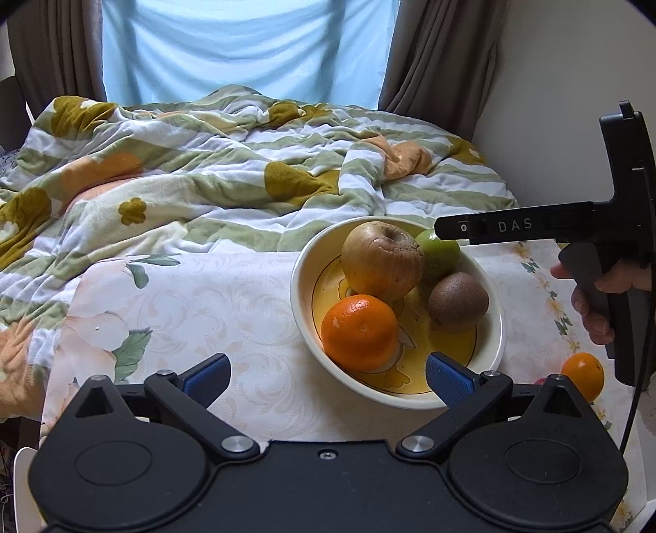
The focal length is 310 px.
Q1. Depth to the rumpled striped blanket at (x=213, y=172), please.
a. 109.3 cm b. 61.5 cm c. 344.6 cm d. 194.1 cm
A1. b.

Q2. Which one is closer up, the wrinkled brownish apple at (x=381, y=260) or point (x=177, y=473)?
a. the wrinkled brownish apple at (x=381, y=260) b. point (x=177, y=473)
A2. b.

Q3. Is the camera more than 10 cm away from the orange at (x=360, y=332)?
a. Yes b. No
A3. a.

